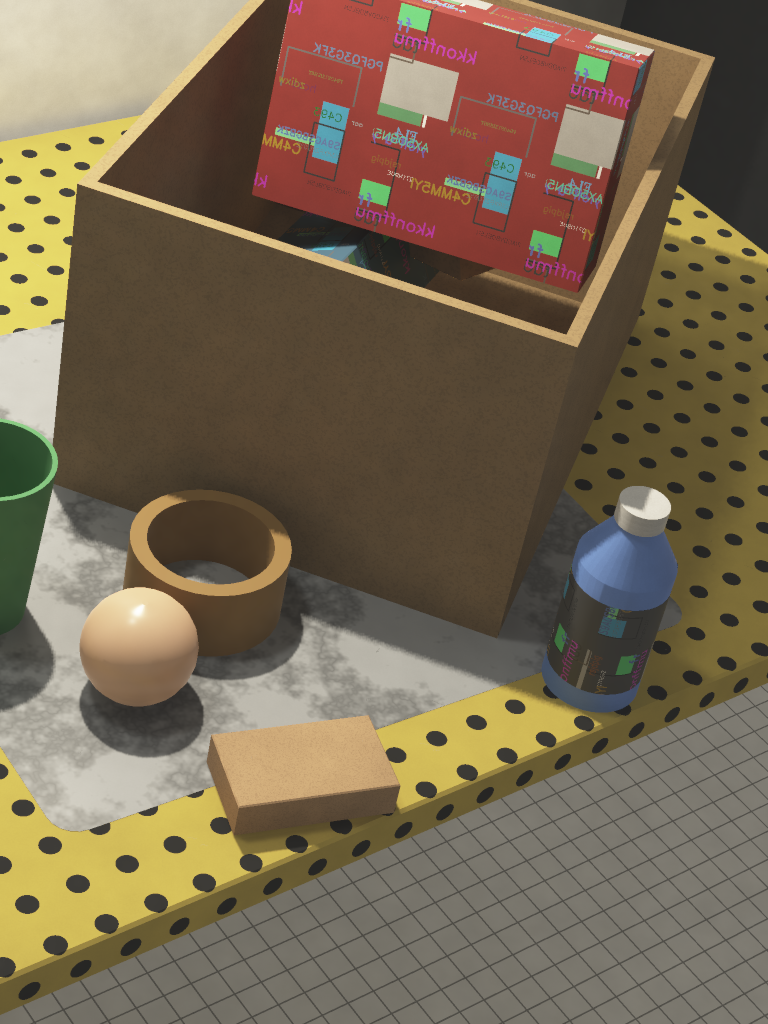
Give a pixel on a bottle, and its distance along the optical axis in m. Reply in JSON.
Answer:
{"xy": [612, 605], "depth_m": 1.243}

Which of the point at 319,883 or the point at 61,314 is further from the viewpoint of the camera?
the point at 319,883

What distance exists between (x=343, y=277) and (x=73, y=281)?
0.171 metres

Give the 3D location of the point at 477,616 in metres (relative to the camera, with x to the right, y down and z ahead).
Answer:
(0.057, 0.064, 1.326)

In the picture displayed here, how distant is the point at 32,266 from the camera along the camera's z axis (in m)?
1.555

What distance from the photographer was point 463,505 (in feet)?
4.202

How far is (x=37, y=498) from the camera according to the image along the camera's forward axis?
1.195 meters

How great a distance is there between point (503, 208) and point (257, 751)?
0.404 metres

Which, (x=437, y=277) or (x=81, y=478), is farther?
(x=437, y=277)

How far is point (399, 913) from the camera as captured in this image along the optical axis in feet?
7.376

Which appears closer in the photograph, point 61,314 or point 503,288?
point 61,314

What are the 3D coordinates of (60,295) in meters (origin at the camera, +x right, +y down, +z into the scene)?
(-0.228, -0.153, 1.534)

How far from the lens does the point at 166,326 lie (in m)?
1.274

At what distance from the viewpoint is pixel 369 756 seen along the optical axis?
3.944ft

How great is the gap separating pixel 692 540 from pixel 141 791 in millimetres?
443

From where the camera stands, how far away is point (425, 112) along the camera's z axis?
1.372m

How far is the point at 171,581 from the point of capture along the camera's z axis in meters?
1.248

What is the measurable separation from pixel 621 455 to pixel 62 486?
15.34 inches

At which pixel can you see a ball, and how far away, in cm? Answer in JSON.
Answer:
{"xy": [139, 647], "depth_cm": 119.0}
